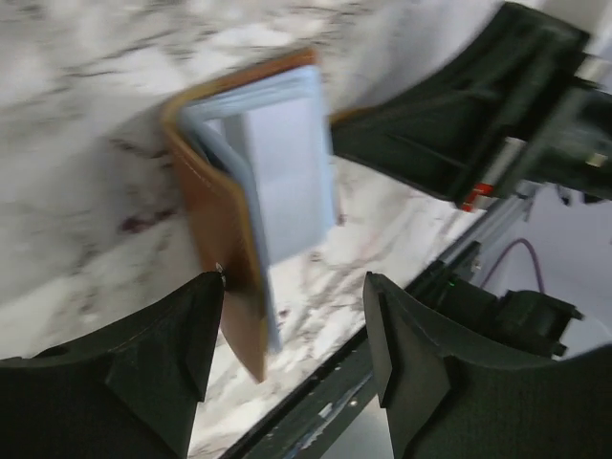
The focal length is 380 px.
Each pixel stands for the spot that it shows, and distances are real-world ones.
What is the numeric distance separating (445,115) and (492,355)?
16.4 centimetres

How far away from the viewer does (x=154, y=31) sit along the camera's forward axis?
0.460ft

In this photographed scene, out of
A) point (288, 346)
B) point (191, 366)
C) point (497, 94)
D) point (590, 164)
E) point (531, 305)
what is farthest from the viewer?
point (531, 305)

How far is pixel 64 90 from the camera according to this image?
127 mm

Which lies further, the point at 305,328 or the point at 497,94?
the point at 305,328

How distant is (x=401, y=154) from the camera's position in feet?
0.726

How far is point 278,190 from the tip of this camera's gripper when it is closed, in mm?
62

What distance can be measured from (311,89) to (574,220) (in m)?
0.622

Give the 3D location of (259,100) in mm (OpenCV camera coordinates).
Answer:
(-22, -60, 169)

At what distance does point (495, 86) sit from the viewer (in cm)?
18.6

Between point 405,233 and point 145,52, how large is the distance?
0.923 ft

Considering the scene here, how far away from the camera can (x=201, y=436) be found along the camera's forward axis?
0.256 metres

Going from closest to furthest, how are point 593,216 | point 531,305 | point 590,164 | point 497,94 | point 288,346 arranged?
point 497,94, point 590,164, point 288,346, point 531,305, point 593,216

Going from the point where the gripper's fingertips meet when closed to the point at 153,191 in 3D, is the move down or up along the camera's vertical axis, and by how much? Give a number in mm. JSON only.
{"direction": "up", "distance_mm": 37}

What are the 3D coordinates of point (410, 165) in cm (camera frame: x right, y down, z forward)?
(6.1, -4.1, 22.5)

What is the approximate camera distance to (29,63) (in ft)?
0.388

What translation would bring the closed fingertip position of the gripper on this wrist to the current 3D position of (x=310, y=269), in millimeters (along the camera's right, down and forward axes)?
(8, 6, 123)

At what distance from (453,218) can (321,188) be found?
0.282 metres

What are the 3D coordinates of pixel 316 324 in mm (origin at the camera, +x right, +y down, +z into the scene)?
(6, 74, 309)

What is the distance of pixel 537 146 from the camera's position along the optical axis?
190 millimetres

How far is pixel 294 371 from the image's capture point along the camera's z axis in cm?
31.2

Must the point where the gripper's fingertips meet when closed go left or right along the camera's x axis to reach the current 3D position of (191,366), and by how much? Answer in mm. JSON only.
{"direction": "left", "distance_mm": 30}

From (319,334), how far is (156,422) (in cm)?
23.8

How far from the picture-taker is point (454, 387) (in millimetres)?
62

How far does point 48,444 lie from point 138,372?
0.023 metres

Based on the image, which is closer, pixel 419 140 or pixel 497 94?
pixel 497 94

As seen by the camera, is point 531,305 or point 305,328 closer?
point 305,328
